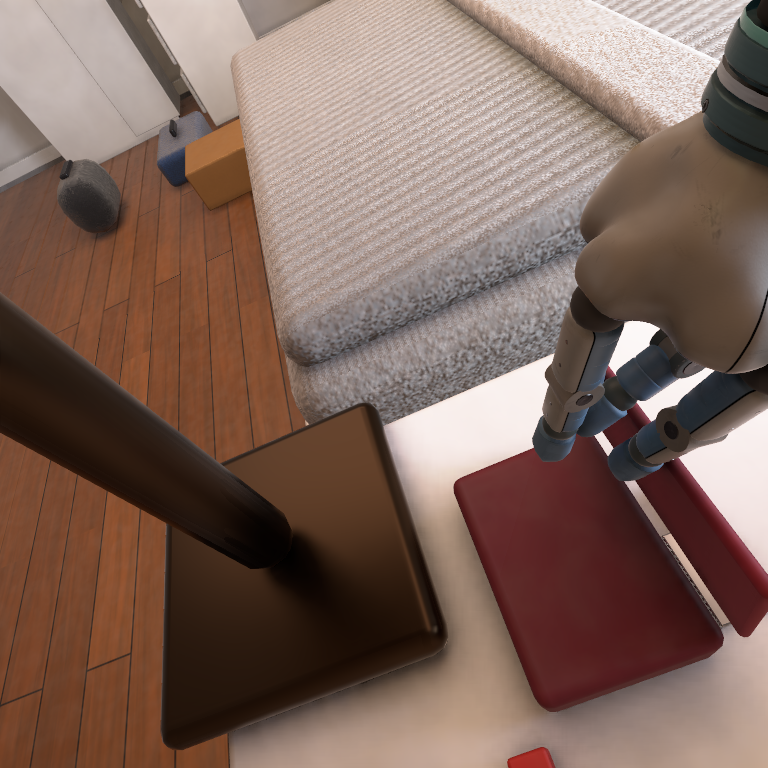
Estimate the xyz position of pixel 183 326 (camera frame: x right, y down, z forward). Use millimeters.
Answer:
(-852, -244, 2157)

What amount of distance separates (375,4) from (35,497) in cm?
204.2

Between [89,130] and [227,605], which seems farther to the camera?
[89,130]

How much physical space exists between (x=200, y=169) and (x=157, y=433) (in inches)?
100.63

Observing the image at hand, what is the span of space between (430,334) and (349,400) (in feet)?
0.581

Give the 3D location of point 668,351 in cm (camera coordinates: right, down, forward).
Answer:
(13.8, -1.6, 24.6)

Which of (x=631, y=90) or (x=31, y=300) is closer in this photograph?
(x=631, y=90)

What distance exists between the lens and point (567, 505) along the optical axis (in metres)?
0.399

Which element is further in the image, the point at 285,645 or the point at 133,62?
the point at 133,62

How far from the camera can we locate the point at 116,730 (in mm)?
1263

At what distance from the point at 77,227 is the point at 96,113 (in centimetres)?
89.4

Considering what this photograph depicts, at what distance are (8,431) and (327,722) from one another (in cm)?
32.8

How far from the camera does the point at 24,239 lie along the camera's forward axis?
3290 mm

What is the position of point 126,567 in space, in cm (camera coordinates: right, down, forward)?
(-78.0, 55.6, 153.7)

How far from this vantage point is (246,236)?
240.9 centimetres

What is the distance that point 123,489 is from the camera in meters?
0.314

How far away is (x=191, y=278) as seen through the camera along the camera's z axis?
2355mm

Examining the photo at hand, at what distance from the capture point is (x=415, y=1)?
1.489 meters

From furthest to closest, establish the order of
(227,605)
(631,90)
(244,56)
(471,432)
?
(244,56) → (631,90) → (471,432) → (227,605)

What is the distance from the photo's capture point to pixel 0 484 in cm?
195.4

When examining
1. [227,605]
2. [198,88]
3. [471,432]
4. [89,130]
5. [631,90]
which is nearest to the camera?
[227,605]

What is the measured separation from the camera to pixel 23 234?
3345 millimetres

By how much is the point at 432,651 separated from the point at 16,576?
1.821m
